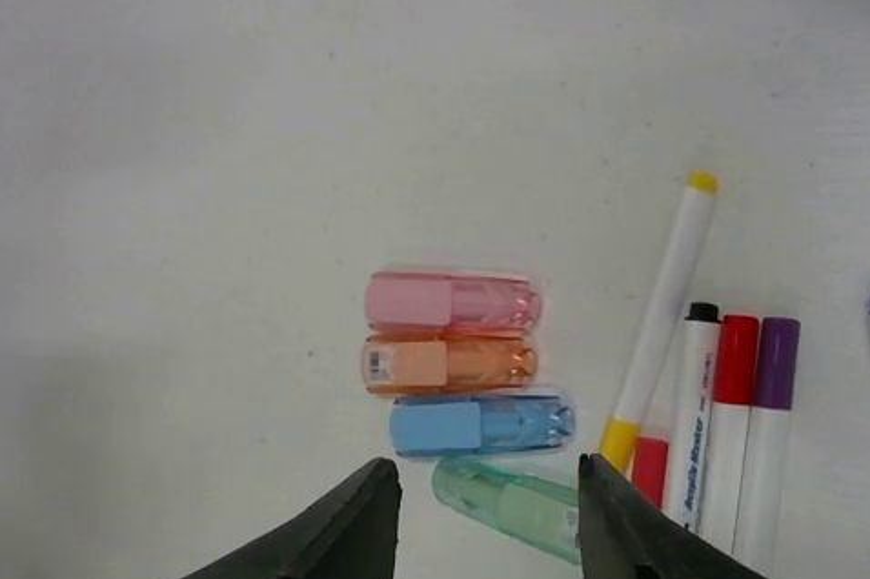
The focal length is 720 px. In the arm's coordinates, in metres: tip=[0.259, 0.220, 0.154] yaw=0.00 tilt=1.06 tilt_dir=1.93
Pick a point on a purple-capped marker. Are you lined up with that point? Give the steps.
Purple-capped marker: pixel (767, 450)
Where the gripper would land if lowered vertically: (692, 453)
Offset right in the picture: about 0.026 m
Offset up in the picture: about 0.001 m
Picture right, in the arm's axes = (cos(yaw), sin(yaw)) = (cos(0.00), sin(0.00)) = (1.000, 0.000)
Picture up, in the arm's axes = (-sin(yaw), cos(yaw)) = (0.000, 1.000)
Move = offset right * picture right + offset up * picture up = 0.026 * (1.000, 0.000) + 0.001 * (0.000, 1.000) = (0.026, 0.001) m
New position = tip + move = (0.259, 0.220) + (0.026, 0.001) = (0.285, 0.221) m
Length of the move = sqrt(0.026^2 + 0.001^2) = 0.026 m
Lined up (within 0.02 m)? 0.026 >= 0.02, so no
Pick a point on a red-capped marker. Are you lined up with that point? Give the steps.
Red-capped marker: pixel (734, 390)
Where the gripper would land if lowered vertically: (692, 453)
Offset right in the picture: about 0.017 m
Offset up in the picture: about 0.022 m
Picture right, in the arm's axes = (cos(yaw), sin(yaw)) = (cos(0.00), sin(0.00)) = (1.000, 0.000)
Picture up, in the arm's axes = (-sin(yaw), cos(yaw)) = (0.000, 1.000)
Move = offset right * picture right + offset up * picture up = 0.017 * (1.000, 0.000) + 0.022 * (0.000, 1.000) = (0.017, 0.022) m
New position = tip + move = (0.259, 0.220) + (0.017, 0.022) = (0.276, 0.242) m
Length of the move = sqrt(0.017^2 + 0.022^2) = 0.028 m
Lined up (within 0.02 m)? 0.028 >= 0.02, so no
